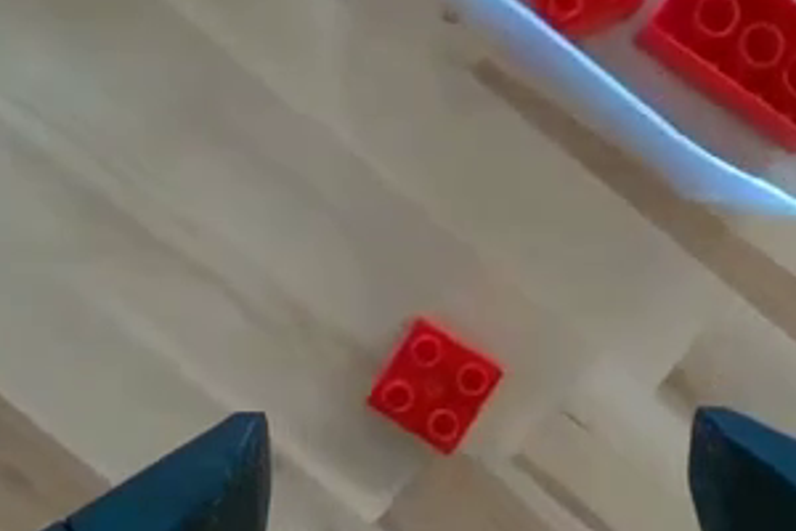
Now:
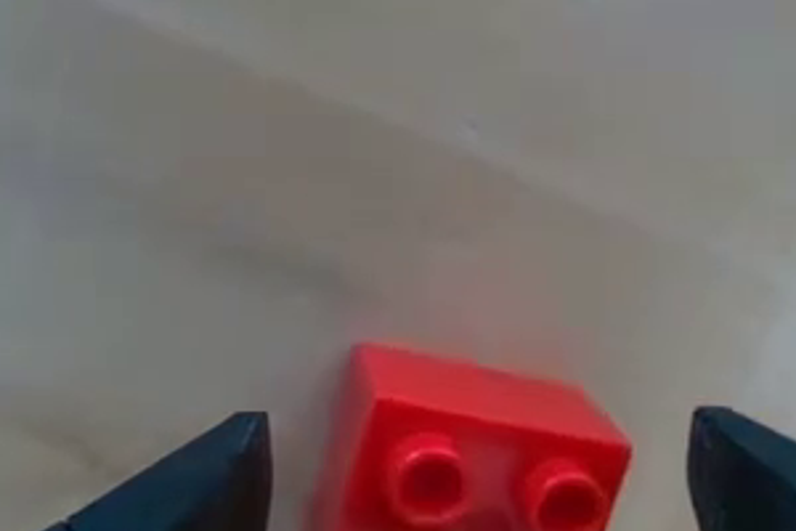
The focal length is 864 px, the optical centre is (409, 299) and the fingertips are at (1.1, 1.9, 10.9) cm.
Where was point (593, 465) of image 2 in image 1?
[487, 369]
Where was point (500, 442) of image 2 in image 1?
[460, 341]
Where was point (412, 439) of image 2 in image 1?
[426, 333]
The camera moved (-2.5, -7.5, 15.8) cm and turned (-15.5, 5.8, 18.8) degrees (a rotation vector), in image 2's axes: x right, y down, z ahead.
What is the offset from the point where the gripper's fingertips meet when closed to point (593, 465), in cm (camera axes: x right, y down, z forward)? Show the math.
Match in image 1: (487, 369)
Lens distortion: small
Corrected for the turn = (487, 369) rotated by (15.5, -5.8, -18.8) degrees = (381, 122)
Disparity in y = 122 - 465 = -343 px
Pixels from centre = 122 - 299 = -177 px
Depth = (focal length · move down - pixels from centre · move ahead) / disparity = (864 · (-7.5) - (-177) · 15.8) / (-343) = (-6480 - (-2796.6)) / (-343) = -3683.4 / (-343) = 10.7 cm
Right of the camera = (x - centre x) · depth / focal length = (593 - 409) · 10.7 / 864 = 2.3 cm
Down from the camera = (y - centre y) · depth / focal length = (465 - 299) · 10.7 / 864 = 2.1 cm
From the fingertips = (right, down, depth) - fingertips = (2.3, 2.1, 10.7) - (1.1, 1.9, 10.9) = (1.2, 0.2, -0.2) cm
Would closing now pinch that exact spot? yes
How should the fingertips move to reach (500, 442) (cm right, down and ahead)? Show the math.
Match in image 1: (460, 341)
Lens distortion: small
Corrected for the turn = (460, 341) rotated by (15.5, -5.8, -18.8) degrees = (346, 103)
Disparity in y = 103 - 442 = -339 px
Pixels from centre = 103 - 299 = -196 px
Depth = (focal length · move down - pixels from centre · move ahead) / disparity = (864 · (-7.5) - (-196) · 15.8) / (-339) = (-6480 - (-3096.8)) / (-339) = -3383.2 / (-339) = 10.0 cm
Right of the camera = (x - centre x) · depth / focal length = (500 - 409) · 10.0 / 864 = 1.1 cm
Down from the camera = (y - centre y) · depth / focal length = (442 - 299) · 10.0 / 864 = 1.7 cm
From the fingertips = (right, down, depth) - fingertips = (1.1, 1.7, 10.0) - (1.1, 1.9, 10.9) = (0.0, -0.2, -0.9) cm
Would closing now pinch that exact spot? yes
